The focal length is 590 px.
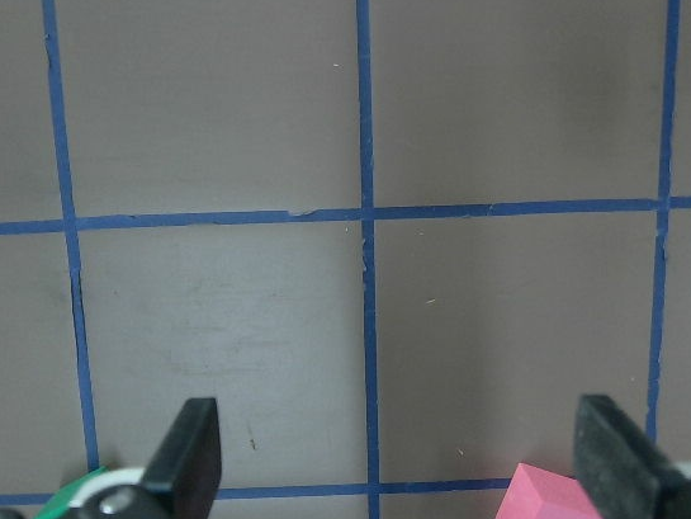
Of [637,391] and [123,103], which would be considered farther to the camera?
[637,391]

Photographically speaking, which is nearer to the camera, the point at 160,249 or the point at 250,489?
the point at 160,249

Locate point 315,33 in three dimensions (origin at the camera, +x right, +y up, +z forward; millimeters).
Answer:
(-23, 172, 453)

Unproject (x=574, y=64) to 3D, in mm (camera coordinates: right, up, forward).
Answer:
(177, 151, 457)

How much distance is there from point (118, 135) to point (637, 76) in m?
0.405

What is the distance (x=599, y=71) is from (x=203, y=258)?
1.125 feet

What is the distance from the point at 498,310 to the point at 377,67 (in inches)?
8.51

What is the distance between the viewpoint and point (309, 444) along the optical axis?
502 millimetres

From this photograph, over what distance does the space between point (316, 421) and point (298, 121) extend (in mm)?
247

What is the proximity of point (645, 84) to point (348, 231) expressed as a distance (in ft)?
0.849

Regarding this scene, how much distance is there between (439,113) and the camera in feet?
1.515

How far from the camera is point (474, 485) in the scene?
0.507m

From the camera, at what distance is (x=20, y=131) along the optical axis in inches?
18.24

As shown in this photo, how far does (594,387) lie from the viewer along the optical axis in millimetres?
495

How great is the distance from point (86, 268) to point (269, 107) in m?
0.195

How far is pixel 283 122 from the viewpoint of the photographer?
1.518ft

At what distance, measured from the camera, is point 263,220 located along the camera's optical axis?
0.474 meters

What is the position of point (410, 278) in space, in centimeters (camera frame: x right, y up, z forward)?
(5.3, -1.5, 48.1)

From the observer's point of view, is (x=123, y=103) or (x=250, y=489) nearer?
(x=123, y=103)

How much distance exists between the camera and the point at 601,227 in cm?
47.5

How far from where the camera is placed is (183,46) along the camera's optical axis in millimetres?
454
